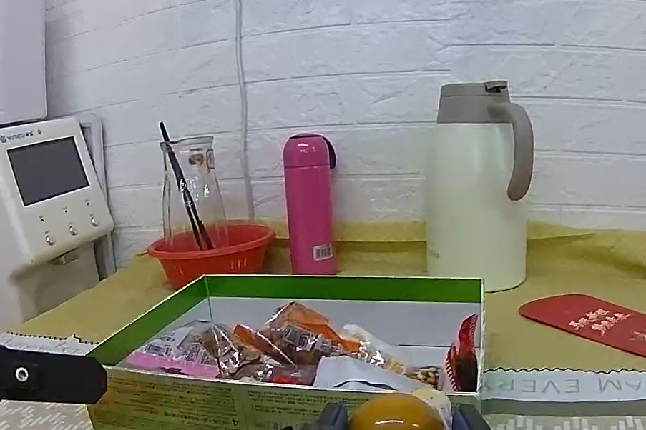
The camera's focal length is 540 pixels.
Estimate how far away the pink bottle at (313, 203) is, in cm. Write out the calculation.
Real size ≈ 6.5 cm
Endpoints: (286, 204), (332, 203)
Size in pixels = √((332 - 286)² + (204 - 203)²) = 46 px
Depth = focal length · real size / size in pixels = 540 · 6.5 / 46 = 76.3 cm
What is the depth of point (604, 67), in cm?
68.0
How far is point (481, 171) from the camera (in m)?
0.640
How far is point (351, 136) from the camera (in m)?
0.776
